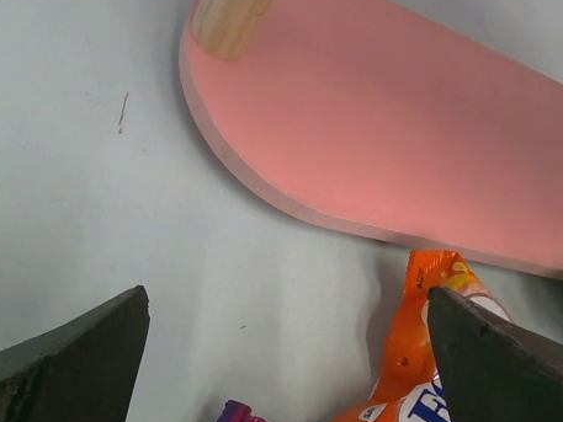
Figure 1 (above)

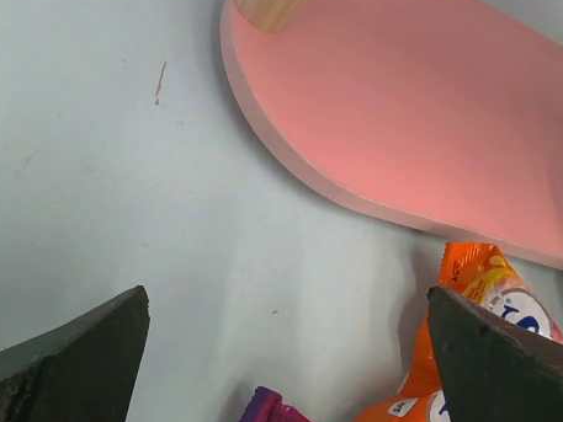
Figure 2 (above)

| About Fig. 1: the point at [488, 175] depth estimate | 12.4 in |
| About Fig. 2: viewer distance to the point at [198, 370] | 7.7 in |
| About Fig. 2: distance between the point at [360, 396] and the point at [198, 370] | 3.2 in |
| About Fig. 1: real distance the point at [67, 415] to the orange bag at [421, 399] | 6.6 in |
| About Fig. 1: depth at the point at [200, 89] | 9.4 in |
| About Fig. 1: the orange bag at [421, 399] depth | 8.4 in |
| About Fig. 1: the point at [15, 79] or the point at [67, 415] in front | The point at [67, 415] |
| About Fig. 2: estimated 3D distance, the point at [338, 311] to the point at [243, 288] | 2.0 in |
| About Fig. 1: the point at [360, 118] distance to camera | 11.0 in |
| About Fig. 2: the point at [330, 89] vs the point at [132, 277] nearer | The point at [132, 277] |
